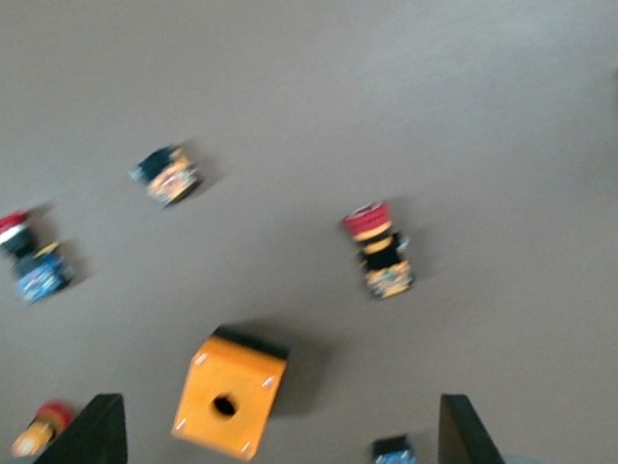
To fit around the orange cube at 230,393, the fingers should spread 7.4 centimetres.
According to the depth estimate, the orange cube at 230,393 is 43.4 centimetres from the camera.
